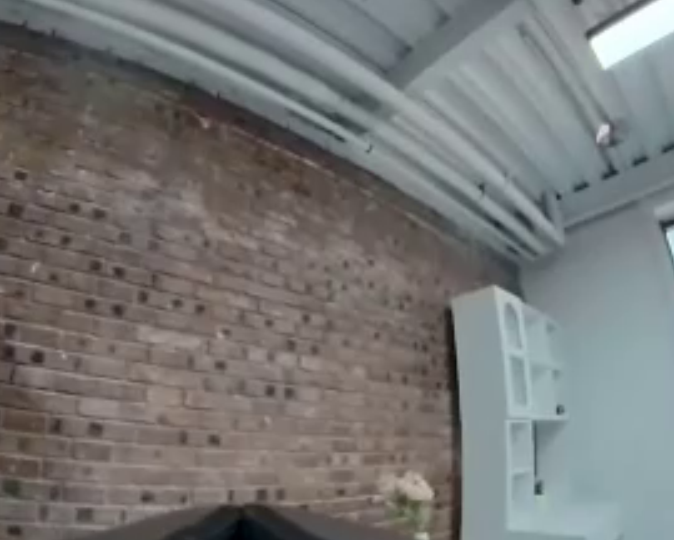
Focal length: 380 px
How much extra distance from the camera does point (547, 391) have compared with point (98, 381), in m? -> 1.33 m.
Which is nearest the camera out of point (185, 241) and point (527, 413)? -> Point (185, 241).
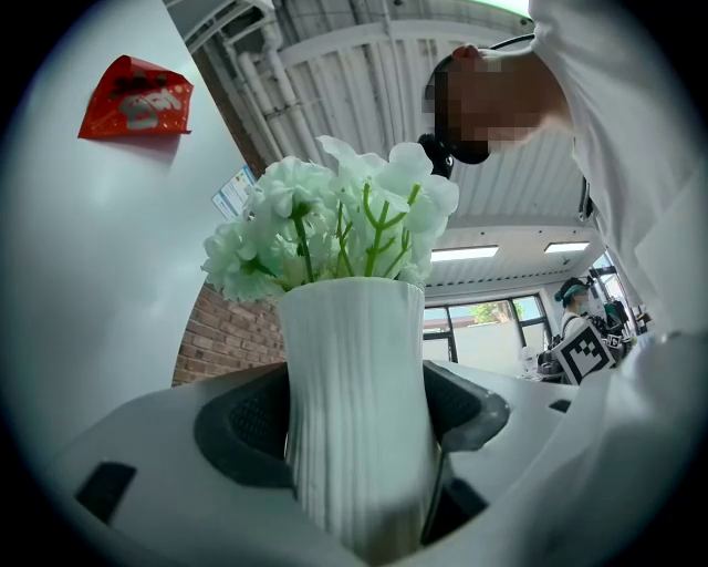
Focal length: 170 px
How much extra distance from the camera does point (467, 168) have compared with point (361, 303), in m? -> 1.28 m.
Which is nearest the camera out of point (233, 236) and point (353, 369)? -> Point (353, 369).
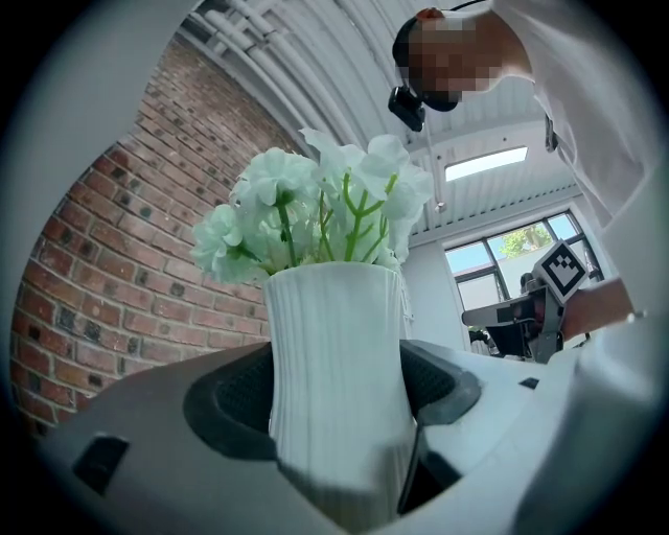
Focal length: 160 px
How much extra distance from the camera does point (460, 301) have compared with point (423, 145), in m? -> 0.84 m.
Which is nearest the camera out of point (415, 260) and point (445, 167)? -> Point (445, 167).
